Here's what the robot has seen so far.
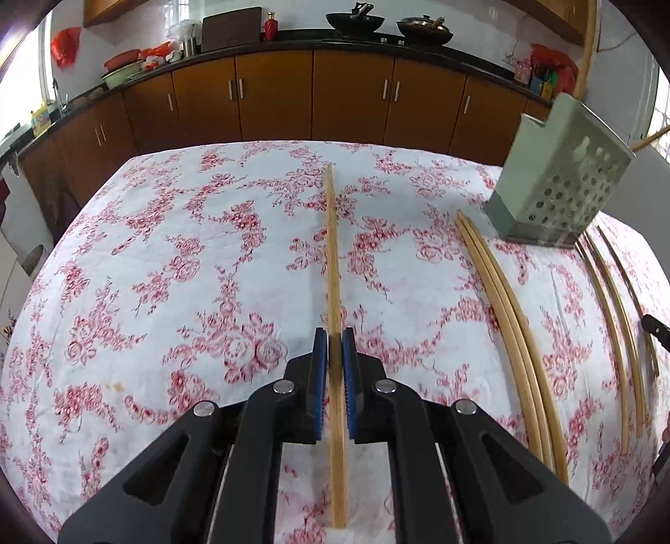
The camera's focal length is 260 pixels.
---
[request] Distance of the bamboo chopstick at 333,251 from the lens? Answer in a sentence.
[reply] Seen from the camera, the bamboo chopstick at 333,251 lies at a depth of 16 centimetres.
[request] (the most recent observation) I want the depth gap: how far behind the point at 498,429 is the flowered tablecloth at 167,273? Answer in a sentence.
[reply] The depth of the flowered tablecloth at 167,273 minus the depth of the point at 498,429 comes out to 10 centimetres.
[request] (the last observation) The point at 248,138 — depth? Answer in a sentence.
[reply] The distance from the camera to the point at 248,138 comes out to 120 centimetres.
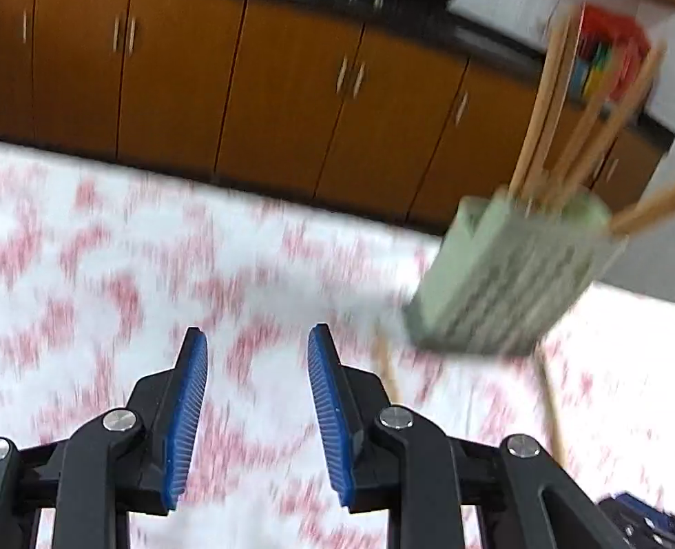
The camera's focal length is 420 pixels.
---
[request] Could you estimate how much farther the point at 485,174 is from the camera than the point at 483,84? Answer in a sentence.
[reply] The distance from the camera to the point at 485,174 exceeds that to the point at 483,84 by 24 centimetres.
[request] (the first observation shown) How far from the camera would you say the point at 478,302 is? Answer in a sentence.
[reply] From the lens, the point at 478,302 is about 15 centimetres away.
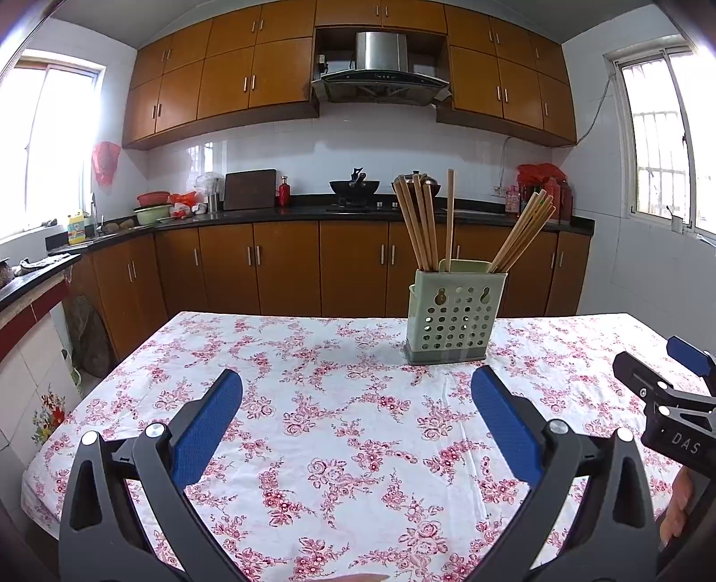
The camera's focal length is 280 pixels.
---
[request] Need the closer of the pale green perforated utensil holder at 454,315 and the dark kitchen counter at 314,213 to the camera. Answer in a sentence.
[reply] Comparing the pale green perforated utensil holder at 454,315 with the dark kitchen counter at 314,213, the nearer to the camera is the pale green perforated utensil holder.
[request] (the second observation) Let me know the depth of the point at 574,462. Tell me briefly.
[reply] The depth of the point at 574,462 is 29 centimetres.
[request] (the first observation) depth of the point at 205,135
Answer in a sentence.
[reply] The estimated depth of the point at 205,135 from the camera is 116 centimetres.
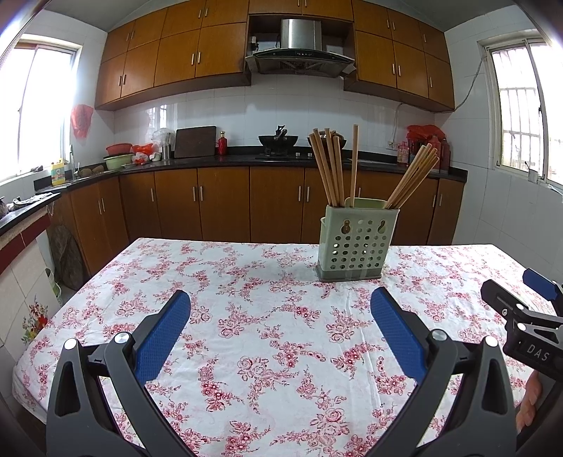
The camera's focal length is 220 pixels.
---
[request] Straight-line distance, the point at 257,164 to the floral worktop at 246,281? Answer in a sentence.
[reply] The segment joining the point at 257,164 and the floral worktop at 246,281 has a length of 117 centimetres.
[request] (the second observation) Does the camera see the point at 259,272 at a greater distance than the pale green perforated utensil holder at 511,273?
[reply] Yes
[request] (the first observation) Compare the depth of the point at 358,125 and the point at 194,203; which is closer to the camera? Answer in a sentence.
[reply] Between the point at 358,125 and the point at 194,203, the lens is nearest to the point at 194,203.
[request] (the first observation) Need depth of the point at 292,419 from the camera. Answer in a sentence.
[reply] The camera sees the point at 292,419 at a depth of 7 centimetres.
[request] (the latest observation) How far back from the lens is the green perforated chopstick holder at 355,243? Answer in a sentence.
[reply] The camera sees the green perforated chopstick holder at 355,243 at a depth of 35 centimetres.
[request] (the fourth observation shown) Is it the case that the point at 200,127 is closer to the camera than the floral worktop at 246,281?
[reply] No
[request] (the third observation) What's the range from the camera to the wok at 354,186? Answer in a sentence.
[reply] Along the camera's viewing axis, the wok at 354,186 is 151 centimetres out.
